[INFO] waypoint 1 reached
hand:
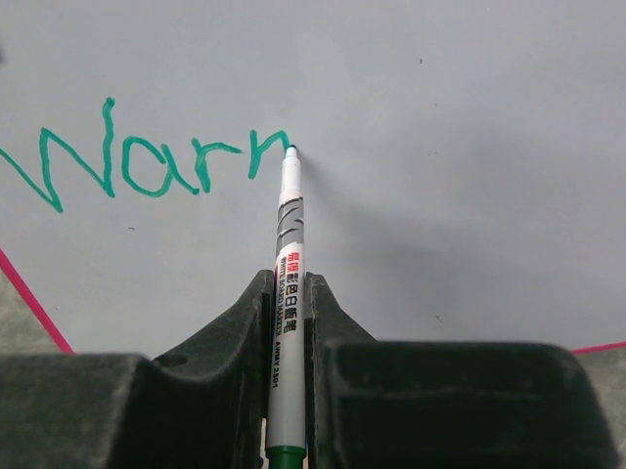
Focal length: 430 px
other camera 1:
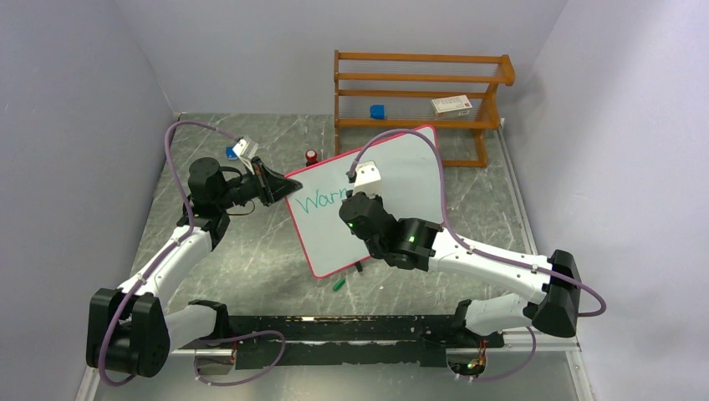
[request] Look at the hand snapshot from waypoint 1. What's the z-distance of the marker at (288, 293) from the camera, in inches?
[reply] ~5.1 in.
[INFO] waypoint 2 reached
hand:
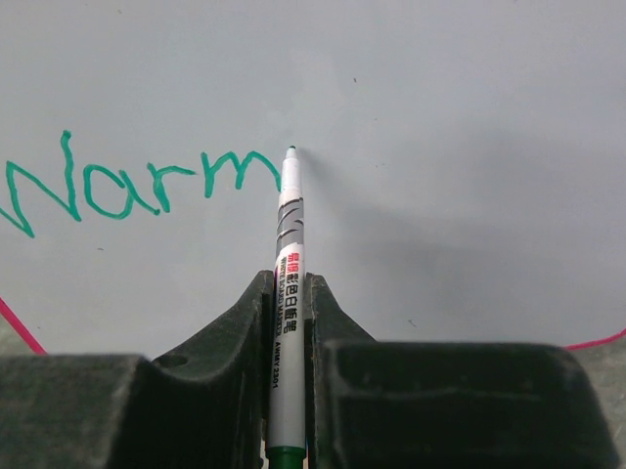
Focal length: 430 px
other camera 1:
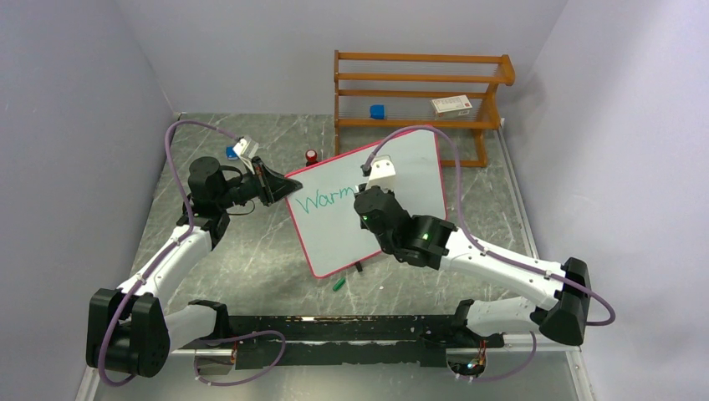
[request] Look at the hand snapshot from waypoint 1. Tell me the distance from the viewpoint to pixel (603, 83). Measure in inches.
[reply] ~7.4 in.
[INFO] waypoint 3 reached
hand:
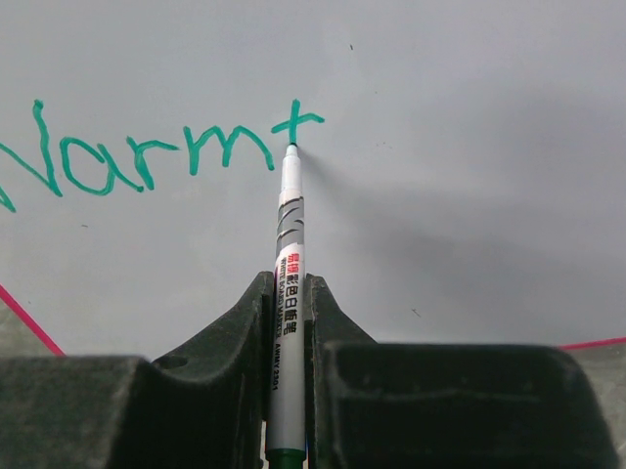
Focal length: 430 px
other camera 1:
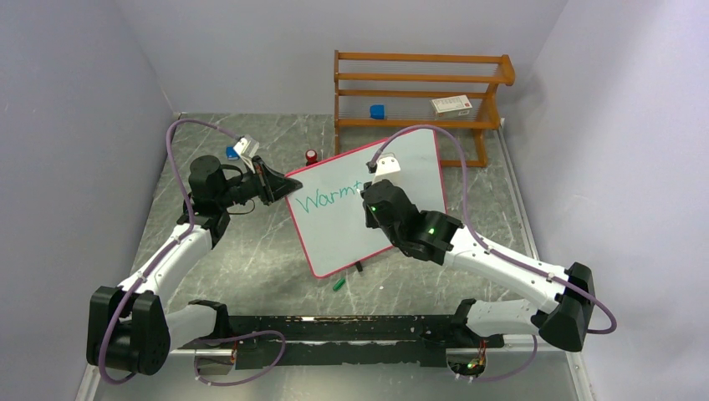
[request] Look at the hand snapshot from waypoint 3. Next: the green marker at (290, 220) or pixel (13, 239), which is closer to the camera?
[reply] The green marker at (290, 220).
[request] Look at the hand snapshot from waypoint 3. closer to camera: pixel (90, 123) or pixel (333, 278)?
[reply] Pixel (90, 123).
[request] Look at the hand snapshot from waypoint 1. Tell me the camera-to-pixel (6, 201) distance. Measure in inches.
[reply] ~7.6 in.
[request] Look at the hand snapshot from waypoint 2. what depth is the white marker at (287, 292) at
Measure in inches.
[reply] ~5.1 in.
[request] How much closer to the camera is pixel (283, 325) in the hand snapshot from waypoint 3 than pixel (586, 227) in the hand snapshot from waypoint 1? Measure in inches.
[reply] 5.0 in.
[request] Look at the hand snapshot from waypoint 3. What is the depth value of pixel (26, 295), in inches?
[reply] ~9.7 in.
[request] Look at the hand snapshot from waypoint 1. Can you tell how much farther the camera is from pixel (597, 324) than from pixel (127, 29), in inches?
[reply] ~6.3 in.
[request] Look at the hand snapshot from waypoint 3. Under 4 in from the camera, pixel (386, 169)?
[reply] No.
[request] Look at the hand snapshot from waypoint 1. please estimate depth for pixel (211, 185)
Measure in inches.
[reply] ~7.9 in.
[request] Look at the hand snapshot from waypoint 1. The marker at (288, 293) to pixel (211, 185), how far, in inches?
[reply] ~3.6 in.
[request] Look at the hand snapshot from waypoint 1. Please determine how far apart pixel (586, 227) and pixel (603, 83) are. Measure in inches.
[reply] ~3.6 in.
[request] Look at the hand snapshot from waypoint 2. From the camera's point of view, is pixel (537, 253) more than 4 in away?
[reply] Yes.
